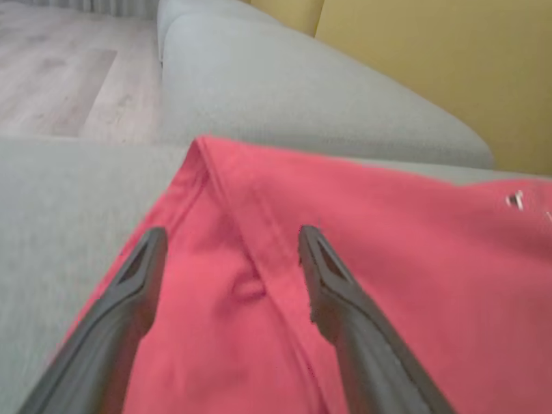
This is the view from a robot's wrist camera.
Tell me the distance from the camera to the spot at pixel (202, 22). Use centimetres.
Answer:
about 103.0 centimetres
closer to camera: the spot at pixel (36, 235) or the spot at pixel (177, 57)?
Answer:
the spot at pixel (36, 235)
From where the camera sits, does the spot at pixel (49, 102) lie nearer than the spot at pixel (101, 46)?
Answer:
yes
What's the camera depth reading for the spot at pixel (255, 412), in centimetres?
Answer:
about 10.8 centimetres
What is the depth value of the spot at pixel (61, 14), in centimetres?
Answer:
about 246.0 centimetres
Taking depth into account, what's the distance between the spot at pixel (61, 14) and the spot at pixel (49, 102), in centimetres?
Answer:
about 198.4 centimetres
